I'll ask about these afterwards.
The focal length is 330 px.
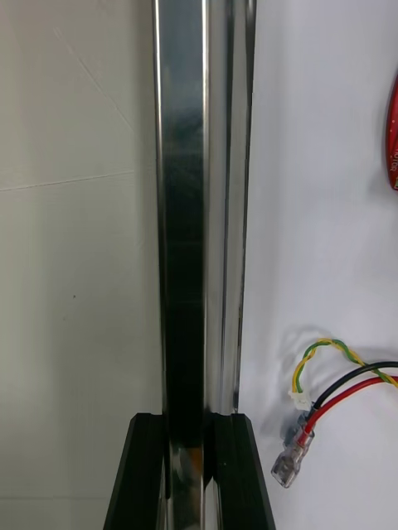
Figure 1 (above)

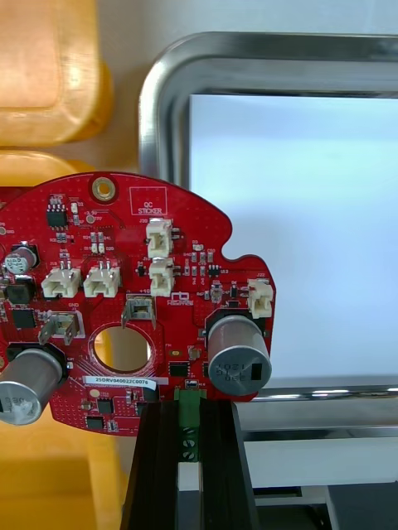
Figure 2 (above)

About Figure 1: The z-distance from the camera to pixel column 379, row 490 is 12.6 cm.
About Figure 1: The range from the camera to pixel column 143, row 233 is 10.3 cm.
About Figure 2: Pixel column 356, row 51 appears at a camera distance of 16.0 cm.
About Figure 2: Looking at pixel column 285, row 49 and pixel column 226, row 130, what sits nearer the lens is pixel column 285, row 49.
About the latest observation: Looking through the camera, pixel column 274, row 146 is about 20.1 cm away.
